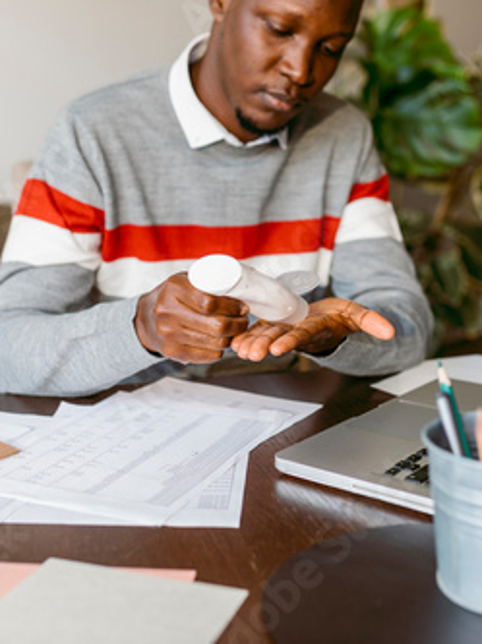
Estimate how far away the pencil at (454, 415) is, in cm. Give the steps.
Opposite edges: (438, 363), (464, 457)
Real span across the view ≈ 6.2 cm
Span in pixels = √((464 - 438)² + (457 - 363)²) = 98 px
Focal length ≈ 750 px
Distance = focal length × real span / span in pixels = 750 × 6.2 / 98 = 47.4 cm
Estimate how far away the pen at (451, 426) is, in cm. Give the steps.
Opposite edges: (440, 387), (462, 457)
Real span across the view ≈ 4.5 cm
Span in pixels = √((462 - 440)² + (457 - 387)²) = 73 px
Distance = focal length × real span / span in pixels = 750 × 4.5 / 73 = 46.2 cm
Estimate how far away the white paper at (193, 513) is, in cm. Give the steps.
Opposite edges: (2, 522), (247, 470)
Real span across the view ≈ 20.5 cm
Span in pixels = √((247 - 2)² + (522 - 470)²) = 250 px
Distance = focal length × real span / span in pixels = 750 × 20.5 / 250 = 61.5 cm
